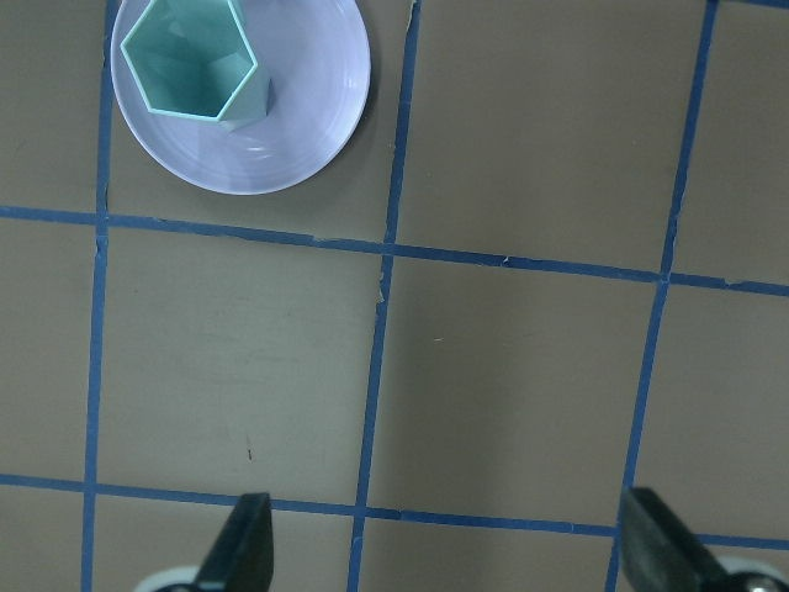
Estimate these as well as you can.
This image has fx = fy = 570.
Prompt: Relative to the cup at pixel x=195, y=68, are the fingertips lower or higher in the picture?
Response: Lower

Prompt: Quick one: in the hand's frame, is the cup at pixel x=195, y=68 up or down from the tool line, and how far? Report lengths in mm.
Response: 204mm up

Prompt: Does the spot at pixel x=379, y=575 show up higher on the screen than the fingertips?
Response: Nope

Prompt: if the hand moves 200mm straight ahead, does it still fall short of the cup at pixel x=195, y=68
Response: Yep

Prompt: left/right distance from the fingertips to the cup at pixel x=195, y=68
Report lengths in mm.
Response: 174mm to the left

